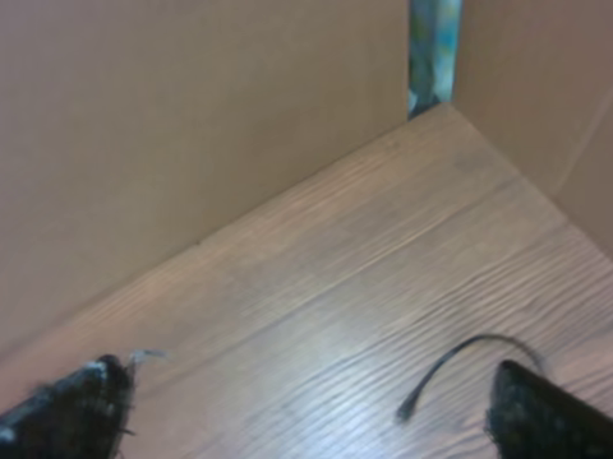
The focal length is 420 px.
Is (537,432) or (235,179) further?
(235,179)

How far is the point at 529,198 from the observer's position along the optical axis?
0.533 meters

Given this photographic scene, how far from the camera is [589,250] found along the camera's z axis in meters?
0.487

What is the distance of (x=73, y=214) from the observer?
47.8 cm

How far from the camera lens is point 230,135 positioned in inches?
19.40

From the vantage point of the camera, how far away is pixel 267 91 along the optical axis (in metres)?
0.467

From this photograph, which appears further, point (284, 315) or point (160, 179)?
point (284, 315)

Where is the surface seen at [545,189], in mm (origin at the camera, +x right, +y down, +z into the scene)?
(309, -52, 525)

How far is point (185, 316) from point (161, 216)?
0.142 meters

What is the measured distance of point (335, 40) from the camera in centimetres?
45.4

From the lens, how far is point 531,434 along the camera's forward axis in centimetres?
7.9

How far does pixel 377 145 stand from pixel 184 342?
0.393 meters

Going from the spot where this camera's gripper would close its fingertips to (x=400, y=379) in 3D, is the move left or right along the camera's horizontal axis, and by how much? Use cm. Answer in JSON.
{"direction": "right", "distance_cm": 10.6}

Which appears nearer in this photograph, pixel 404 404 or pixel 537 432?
pixel 537 432

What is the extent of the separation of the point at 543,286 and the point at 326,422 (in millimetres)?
299

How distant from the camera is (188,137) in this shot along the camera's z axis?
0.467m

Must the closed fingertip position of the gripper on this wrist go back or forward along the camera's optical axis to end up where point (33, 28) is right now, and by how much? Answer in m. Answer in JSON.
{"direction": "forward", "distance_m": 0.227}

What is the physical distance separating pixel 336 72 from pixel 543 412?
47.2cm

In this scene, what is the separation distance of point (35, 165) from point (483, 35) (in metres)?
0.508

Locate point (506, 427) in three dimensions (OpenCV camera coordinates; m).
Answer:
(0.043, 0.043, 0.088)

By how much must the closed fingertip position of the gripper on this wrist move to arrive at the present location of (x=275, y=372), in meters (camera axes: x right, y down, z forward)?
(-0.040, 0.141, 0.413)

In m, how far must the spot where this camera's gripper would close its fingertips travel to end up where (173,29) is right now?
0.367

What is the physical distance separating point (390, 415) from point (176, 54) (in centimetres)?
43.4

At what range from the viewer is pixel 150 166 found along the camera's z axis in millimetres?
475

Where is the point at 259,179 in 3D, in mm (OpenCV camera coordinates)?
(-64, -70, 578)

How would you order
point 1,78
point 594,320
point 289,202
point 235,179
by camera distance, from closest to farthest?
point 1,78 → point 594,320 → point 235,179 → point 289,202

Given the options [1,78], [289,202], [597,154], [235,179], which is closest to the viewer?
[1,78]
